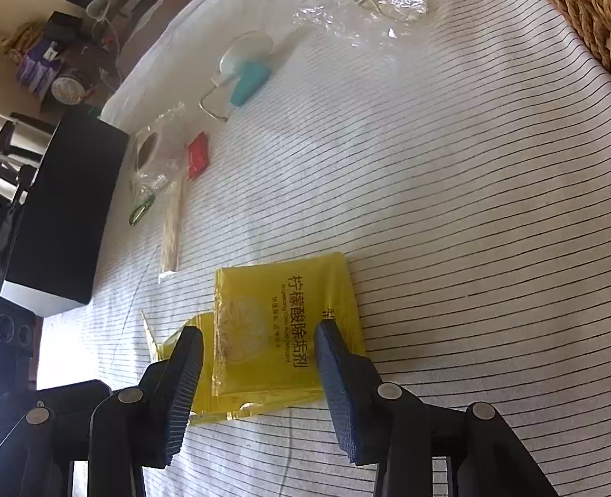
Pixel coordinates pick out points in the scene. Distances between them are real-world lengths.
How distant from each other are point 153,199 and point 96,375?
200 mm

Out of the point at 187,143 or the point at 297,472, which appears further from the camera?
the point at 187,143

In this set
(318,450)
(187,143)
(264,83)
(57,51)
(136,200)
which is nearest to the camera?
(318,450)

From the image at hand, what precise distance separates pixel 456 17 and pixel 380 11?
0.046m

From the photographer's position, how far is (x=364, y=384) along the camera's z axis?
0.278 ft

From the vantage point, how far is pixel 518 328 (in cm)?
9.3

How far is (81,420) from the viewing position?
6.1 centimetres

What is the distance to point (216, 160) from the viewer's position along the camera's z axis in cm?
24.1

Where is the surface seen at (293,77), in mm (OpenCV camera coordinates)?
(-5, -123, 213)

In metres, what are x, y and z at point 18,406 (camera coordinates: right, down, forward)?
(-0.135, 0.079, 0.097)

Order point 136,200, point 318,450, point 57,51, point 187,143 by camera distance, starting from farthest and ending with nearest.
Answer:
point 57,51, point 136,200, point 187,143, point 318,450

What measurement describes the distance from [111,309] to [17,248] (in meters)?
0.150

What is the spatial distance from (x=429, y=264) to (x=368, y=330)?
36 mm

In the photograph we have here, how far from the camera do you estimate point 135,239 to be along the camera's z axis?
294 mm

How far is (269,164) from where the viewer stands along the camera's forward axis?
0.200m

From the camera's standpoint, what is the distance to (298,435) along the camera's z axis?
130mm

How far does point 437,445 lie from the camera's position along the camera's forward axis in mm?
68

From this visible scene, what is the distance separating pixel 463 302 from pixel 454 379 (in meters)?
0.028

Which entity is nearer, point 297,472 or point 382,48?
point 297,472

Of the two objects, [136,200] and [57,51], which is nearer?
[136,200]

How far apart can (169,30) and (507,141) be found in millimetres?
633

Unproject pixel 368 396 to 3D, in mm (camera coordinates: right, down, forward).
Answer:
(18, 39, 79)

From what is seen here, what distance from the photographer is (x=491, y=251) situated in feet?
0.352
